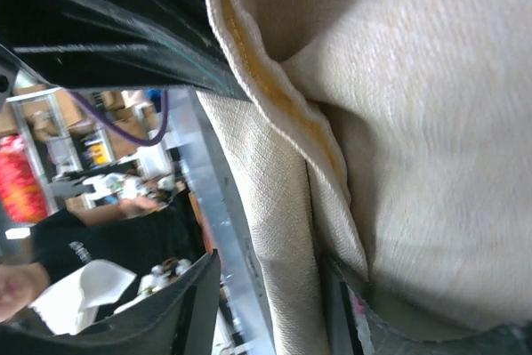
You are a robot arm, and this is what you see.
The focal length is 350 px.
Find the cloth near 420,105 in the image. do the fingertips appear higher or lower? Lower.
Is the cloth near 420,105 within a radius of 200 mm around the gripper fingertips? Yep.
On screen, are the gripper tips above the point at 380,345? Yep.
